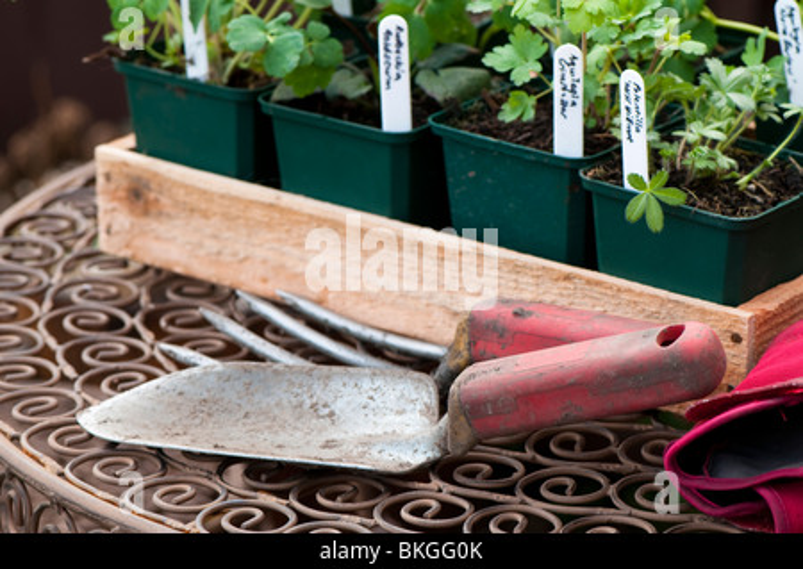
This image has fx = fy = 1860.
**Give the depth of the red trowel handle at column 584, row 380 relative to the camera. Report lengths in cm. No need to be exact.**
Roughly 75 centimeters from the viewpoint.

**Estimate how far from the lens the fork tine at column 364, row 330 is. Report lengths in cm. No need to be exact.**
Roughly 91 centimeters.

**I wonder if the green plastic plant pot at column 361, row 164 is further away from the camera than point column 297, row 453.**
yes

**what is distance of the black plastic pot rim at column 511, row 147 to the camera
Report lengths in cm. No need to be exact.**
About 87 centimeters from the camera.

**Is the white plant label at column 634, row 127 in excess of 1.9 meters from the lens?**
no

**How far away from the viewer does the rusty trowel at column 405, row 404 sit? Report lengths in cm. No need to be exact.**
Roughly 84 centimeters from the viewpoint.

